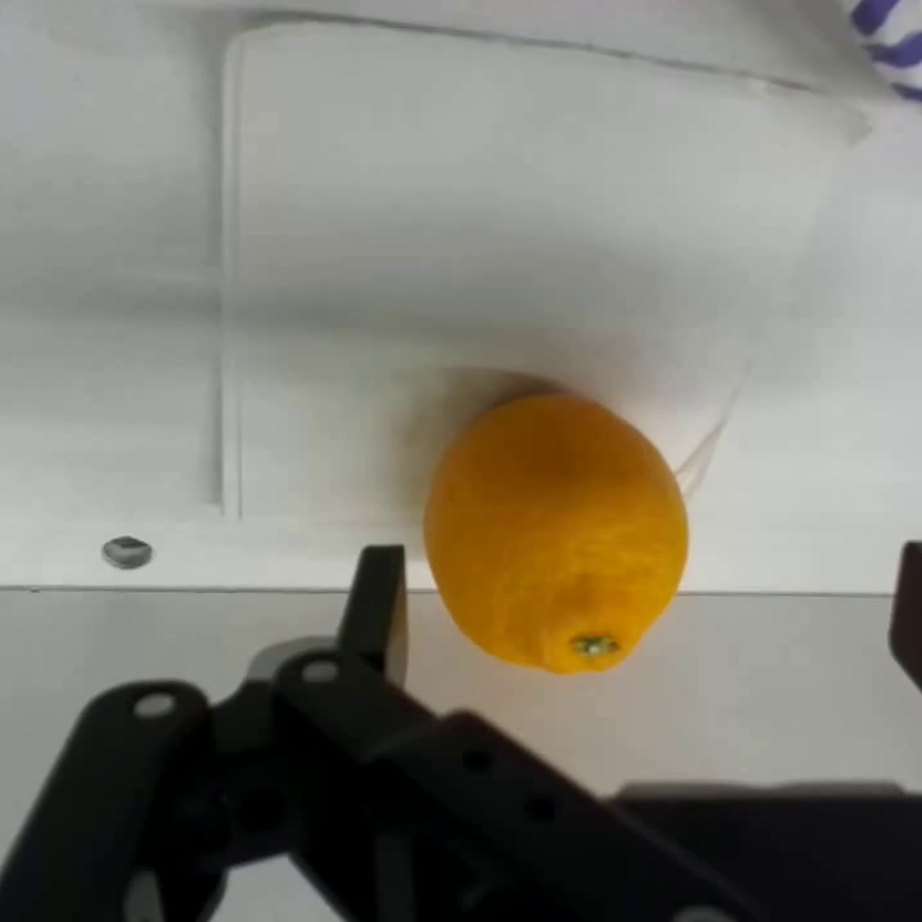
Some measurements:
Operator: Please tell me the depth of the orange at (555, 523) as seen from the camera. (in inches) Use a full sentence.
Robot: The estimated depth of the orange at (555, 523) from the camera is 7.5 inches.
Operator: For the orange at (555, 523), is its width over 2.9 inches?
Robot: no
